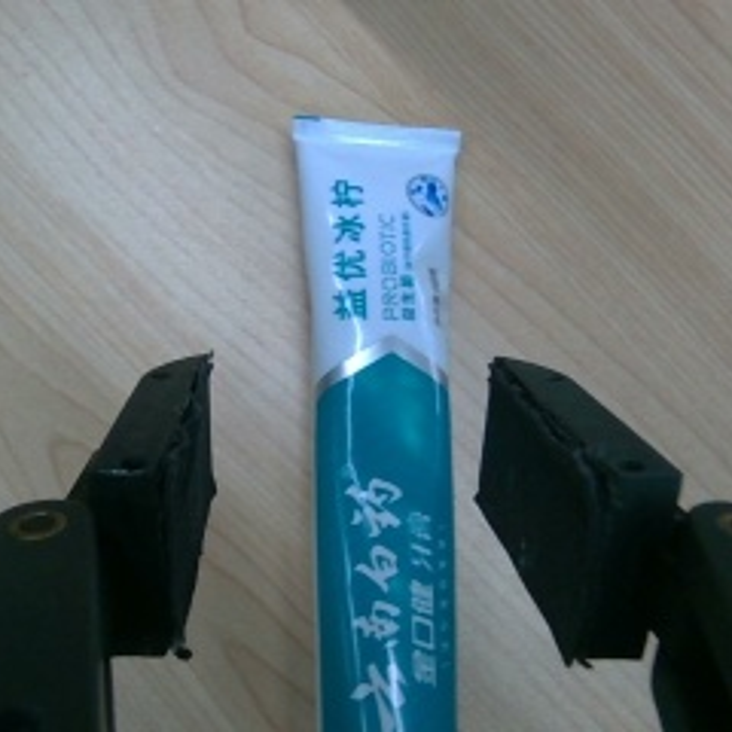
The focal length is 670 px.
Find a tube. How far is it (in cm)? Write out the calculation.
Location: (382, 443)
Edges: (315, 423), (449, 423)
Size in pixels = 449 - 315 = 134 px
Physical size ~ 3.2 cm
Distance = focal length * physical size / size in pixels = 670 * 3.2 / 134 = 16.0 cm
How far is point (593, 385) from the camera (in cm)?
18.0
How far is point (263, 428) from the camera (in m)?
0.17
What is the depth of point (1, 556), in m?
0.06
